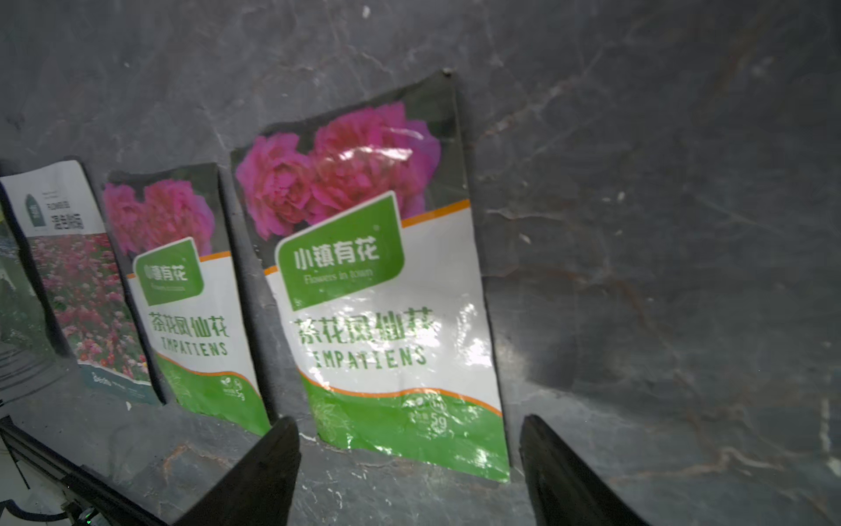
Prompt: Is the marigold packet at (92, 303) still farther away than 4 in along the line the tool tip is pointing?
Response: Yep.

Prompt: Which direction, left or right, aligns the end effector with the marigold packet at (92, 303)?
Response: Left.

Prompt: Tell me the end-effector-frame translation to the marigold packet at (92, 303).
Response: Left: 9.7 in; down: 1.5 in; forward: 4.8 in.

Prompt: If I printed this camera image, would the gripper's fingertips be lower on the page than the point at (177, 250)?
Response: Yep.

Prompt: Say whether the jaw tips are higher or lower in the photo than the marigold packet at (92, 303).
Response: Lower.

